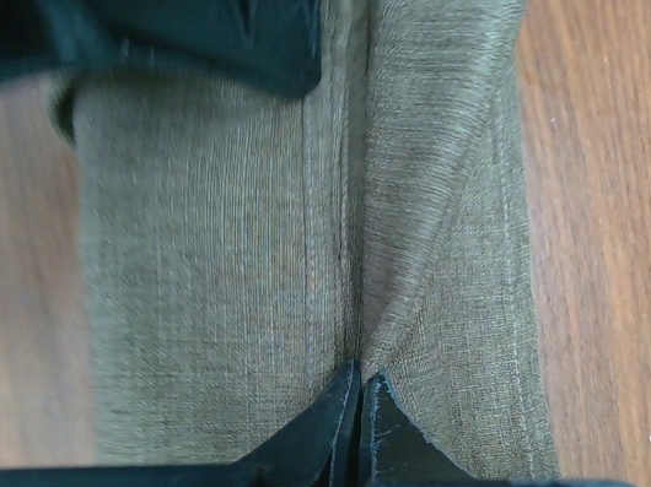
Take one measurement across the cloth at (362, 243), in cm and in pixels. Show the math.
True size ≈ 14.2 cm
Edge pixels: (84, 264), (526, 232)
Size in the image = √((526 - 84)² + (264 - 232)²) = 443 px
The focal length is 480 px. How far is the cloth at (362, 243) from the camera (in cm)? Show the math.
Depth = focal length · true size / size in the image = 480 · 14.2 / 443 = 15.4 cm
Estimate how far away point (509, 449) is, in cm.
16.7
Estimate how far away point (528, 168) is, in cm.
17.7
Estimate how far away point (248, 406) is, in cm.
14.4
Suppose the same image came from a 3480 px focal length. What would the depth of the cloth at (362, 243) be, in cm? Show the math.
Depth = focal length · true size / size in the image = 3480 · 14.2 / 443 = 111.5 cm
